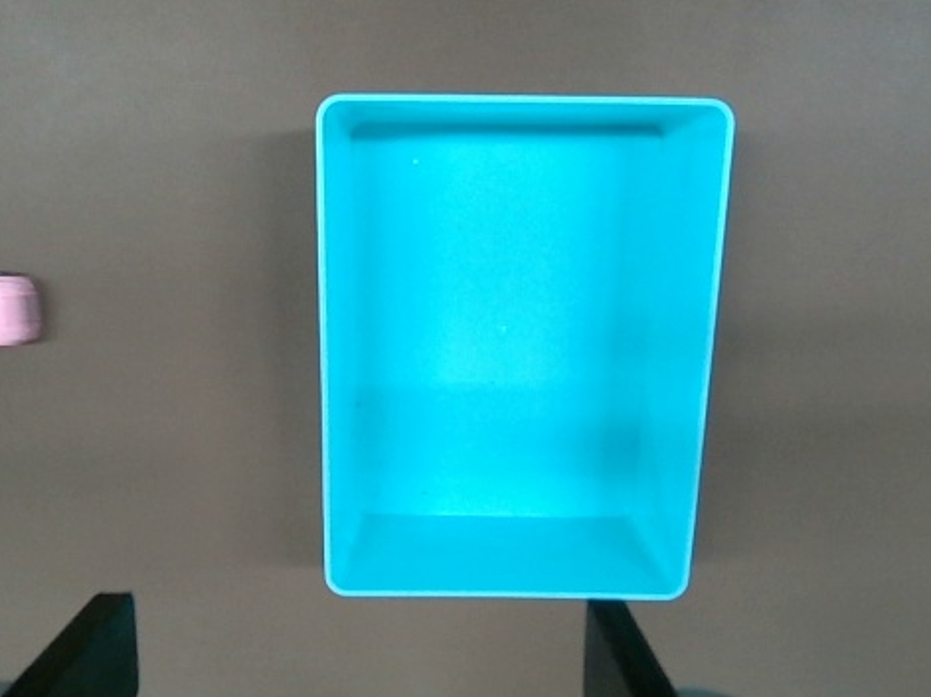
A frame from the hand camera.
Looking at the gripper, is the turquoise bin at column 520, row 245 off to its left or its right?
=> Right
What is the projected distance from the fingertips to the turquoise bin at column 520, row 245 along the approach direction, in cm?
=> About 38.0 centimeters
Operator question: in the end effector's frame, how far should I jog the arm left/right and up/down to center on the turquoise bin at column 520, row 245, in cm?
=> 8.6 centimeters to the right, 8.0 centimeters up
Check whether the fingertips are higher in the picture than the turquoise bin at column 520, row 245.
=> No
